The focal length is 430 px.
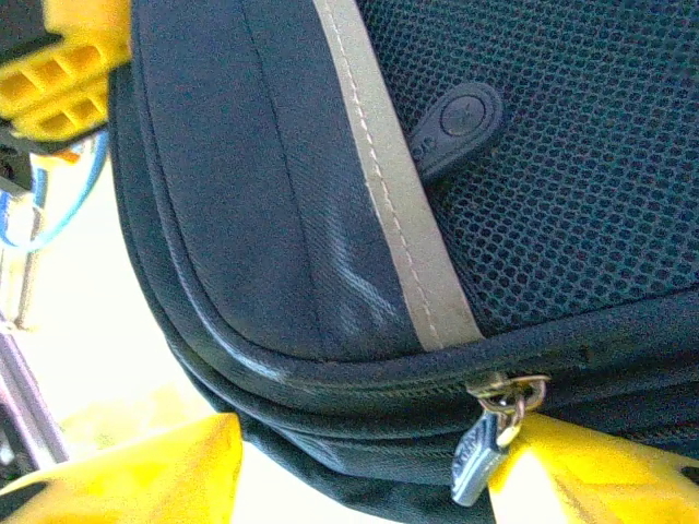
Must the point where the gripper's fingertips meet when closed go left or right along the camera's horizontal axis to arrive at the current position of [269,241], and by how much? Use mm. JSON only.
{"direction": "left", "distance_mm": 20}

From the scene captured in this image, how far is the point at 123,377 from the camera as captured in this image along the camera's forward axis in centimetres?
31.3

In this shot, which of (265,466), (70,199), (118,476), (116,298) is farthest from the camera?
(70,199)

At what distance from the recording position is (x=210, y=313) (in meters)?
0.092

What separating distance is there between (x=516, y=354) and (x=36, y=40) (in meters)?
0.159

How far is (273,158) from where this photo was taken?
9.8 centimetres

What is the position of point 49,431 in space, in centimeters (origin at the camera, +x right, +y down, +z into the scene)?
(-25.3, 14.1, 35.2)

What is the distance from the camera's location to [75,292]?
14.44 inches

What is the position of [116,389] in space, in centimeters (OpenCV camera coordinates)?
(-17.7, 9.5, 31.5)

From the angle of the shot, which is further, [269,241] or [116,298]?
[116,298]

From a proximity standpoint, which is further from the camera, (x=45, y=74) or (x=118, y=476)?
(x=45, y=74)

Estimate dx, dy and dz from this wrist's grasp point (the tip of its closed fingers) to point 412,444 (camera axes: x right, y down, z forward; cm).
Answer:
(1.2, 0.5, 0.2)

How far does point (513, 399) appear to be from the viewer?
0.073 metres

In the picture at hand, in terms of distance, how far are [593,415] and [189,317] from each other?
0.097 metres

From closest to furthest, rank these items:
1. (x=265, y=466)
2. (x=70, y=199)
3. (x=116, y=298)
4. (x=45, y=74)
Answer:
(x=45, y=74)
(x=265, y=466)
(x=116, y=298)
(x=70, y=199)

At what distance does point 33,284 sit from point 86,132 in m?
0.324

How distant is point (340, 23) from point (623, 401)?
0.103 m

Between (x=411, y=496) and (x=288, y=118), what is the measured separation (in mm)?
101

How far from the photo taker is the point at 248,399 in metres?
0.104

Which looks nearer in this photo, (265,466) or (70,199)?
(265,466)

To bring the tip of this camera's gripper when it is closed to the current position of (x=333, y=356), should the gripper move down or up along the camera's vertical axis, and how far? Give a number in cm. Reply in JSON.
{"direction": "up", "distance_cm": 1.9}

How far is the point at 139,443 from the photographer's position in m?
0.076

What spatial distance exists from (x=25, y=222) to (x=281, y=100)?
458 mm

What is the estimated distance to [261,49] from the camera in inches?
4.19

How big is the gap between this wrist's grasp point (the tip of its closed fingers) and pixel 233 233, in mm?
52

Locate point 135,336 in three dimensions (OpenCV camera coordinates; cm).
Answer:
(-16.0, 5.5, 31.3)

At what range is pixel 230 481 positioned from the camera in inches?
3.21
